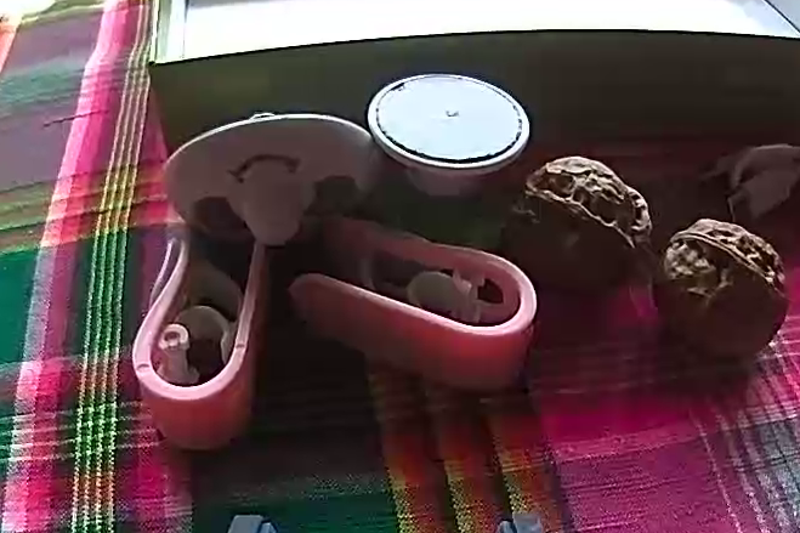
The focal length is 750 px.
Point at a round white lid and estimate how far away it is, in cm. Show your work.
Pixel: (443, 123)
Opposite edges: (368, 113), (528, 130)
Span in pixels = √((528 − 368)² + (130 − 113)²) = 161 px
Physical span ≈ 3.4 cm
Depth = focal length × physical span ÷ span in pixels = 750 × 3.4 ÷ 161 = 15.8 cm
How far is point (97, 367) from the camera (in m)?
0.152
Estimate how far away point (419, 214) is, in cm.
16.1
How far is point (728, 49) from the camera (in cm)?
17.9
